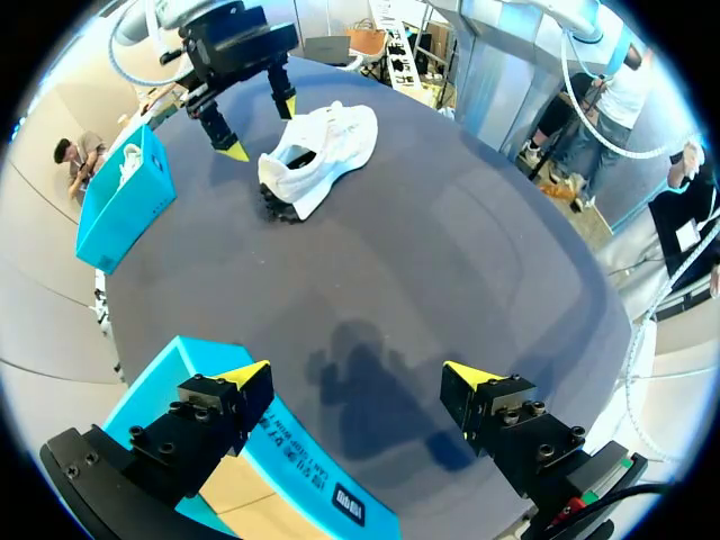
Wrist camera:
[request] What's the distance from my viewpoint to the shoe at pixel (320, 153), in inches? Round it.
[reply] I'd say 12 inches.
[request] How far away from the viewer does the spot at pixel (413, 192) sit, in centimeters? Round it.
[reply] Around 39 centimeters.
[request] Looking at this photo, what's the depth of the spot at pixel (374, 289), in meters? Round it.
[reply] Roughly 0.34 meters from the viewpoint.
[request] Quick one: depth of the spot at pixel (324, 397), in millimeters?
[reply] The depth is 292 millimeters.
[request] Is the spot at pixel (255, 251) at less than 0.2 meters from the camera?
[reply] No.
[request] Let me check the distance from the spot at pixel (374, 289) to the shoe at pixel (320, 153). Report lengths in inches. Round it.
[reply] Looks like 9 inches.
